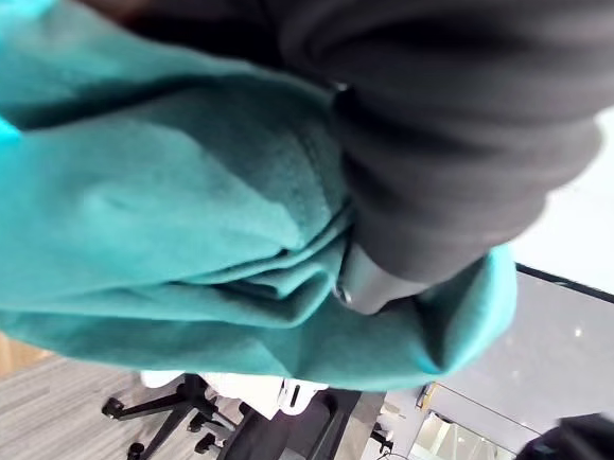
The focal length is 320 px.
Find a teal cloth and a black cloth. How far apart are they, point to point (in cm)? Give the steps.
Teal cloth: pixel (150, 213), depth ≈ 7.3 cm
Black cloth: pixel (476, 70), depth ≈ 4.6 cm
Offset across the image ≈ 6.3 cm
Depth offset = 7.3 - 4.6 = 2.7 cm
Distance = √(offset across the image² + depth offset²) = √(6.3² + 2.7²) = 6.9 cm
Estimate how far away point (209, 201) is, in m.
0.072
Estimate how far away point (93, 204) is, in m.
0.071
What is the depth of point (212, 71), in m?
0.069
